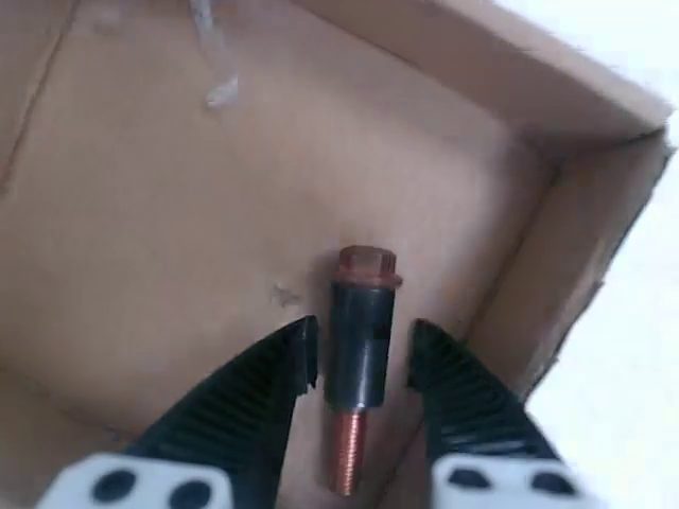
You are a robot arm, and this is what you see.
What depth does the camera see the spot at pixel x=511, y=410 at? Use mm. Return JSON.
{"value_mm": 93}

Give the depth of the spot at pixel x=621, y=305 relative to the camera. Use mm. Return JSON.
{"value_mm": 146}

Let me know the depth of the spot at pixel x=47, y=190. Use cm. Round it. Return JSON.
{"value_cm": 14}

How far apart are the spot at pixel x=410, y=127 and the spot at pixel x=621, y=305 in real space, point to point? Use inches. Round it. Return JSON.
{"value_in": 3}

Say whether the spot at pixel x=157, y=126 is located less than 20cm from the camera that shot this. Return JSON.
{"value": true}

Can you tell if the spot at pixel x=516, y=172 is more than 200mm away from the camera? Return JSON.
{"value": false}

